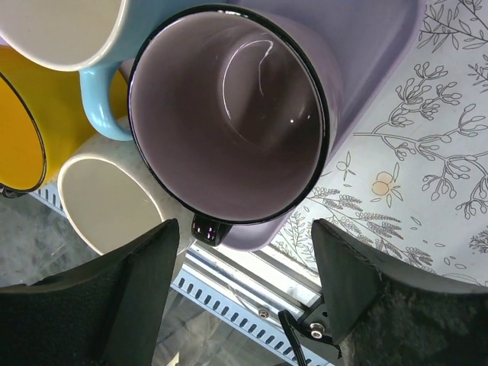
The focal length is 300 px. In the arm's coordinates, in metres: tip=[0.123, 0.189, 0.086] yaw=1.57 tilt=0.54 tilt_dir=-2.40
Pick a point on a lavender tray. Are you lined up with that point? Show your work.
Lavender tray: at (368, 33)
Spot straight below the gripper: (287, 164)
Offset right in the image ~ 0.040 m
Offset up in the image ~ 0.084 m
Image right, in the arm's axes = (cos(yaw), sin(yaw)) = (cos(1.57), sin(1.57)) = (0.001, 1.000)
Image up, in the arm's axes = (-sin(yaw), cos(yaw)) = (-1.000, 0.001)
Move = offset right * image right + offset up * image up = 0.040 * (0.001, 1.000) + 0.084 * (-1.000, 0.001) = (-0.084, 0.040) m
Target = tip + move = (0.123, 0.189) + (-0.084, 0.040) = (0.039, 0.229) m
Length of the move = sqrt((-0.084)**2 + 0.040**2) = 0.093 m
Lined up (within 0.02 m)? 0.093 >= 0.02, so no
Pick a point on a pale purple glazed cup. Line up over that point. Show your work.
Pale purple glazed cup: at (236, 87)
Spot straight below the gripper: (287, 164)
Offset right in the image ~ -0.032 m
Offset up in the image ~ 0.054 m
Image right, in the arm's axes = (cos(yaw), sin(yaw)) = (cos(1.57), sin(1.57)) = (0.001, 1.000)
Image up, in the arm's axes = (-sin(yaw), cos(yaw)) = (-1.000, 0.001)
Move = offset right * image right + offset up * image up = -0.032 * (0.001, 1.000) + 0.054 * (-1.000, 0.001) = (-0.054, -0.032) m
Target = tip + move = (0.123, 0.189) + (-0.054, -0.032) = (0.069, 0.157) m
Length of the move = sqrt((-0.054)**2 + (-0.032)**2) = 0.063 m
Lined up before the move (within 0.02 m)? 0.063 >= 0.02, so no
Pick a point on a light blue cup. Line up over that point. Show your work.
Light blue cup: at (87, 37)
Spot straight below the gripper: (287, 164)
Offset right in the image ~ -0.057 m
Offset up in the image ~ 0.084 m
Image right, in the arm's axes = (cos(yaw), sin(yaw)) = (cos(1.57), sin(1.57)) = (0.001, 1.000)
Image up, in the arm's axes = (-sin(yaw), cos(yaw)) = (-1.000, 0.001)
Move = offset right * image right + offset up * image up = -0.057 * (0.001, 1.000) + 0.084 * (-1.000, 0.001) = (-0.084, -0.057) m
Target = tip + move = (0.123, 0.189) + (-0.084, -0.057) = (0.039, 0.132) m
Length of the move = sqrt((-0.084)**2 + (-0.057)**2) = 0.102 m
Lined up before the move (within 0.02 m)? 0.102 >= 0.02, so no
